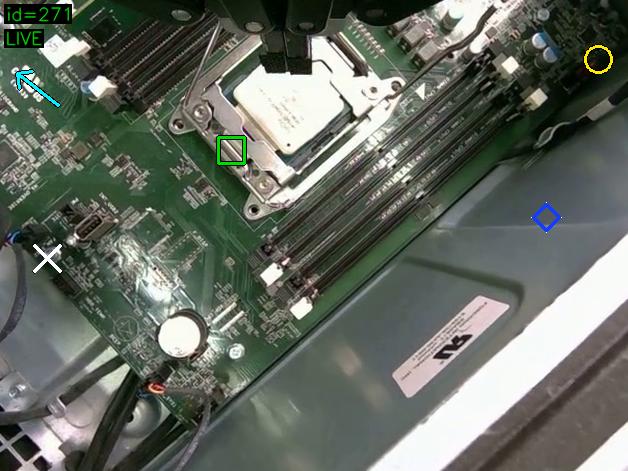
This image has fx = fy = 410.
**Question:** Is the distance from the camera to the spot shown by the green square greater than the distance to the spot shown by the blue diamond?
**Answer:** yes

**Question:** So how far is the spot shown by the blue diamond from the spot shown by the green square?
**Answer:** 5.4 inches

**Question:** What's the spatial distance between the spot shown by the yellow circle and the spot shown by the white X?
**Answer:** 11.5 inches

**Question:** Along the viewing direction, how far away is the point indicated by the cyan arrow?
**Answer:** 7.8 inches

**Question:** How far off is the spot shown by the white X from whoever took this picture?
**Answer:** 7.8 inches

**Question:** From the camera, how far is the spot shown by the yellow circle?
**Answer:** 8.1 inches

